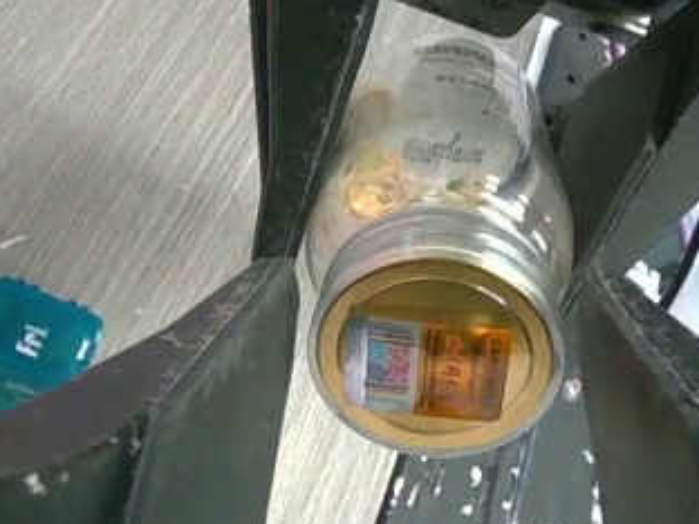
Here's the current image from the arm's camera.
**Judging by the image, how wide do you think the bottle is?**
about 4.6 cm

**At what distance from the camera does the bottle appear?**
about 13.3 cm

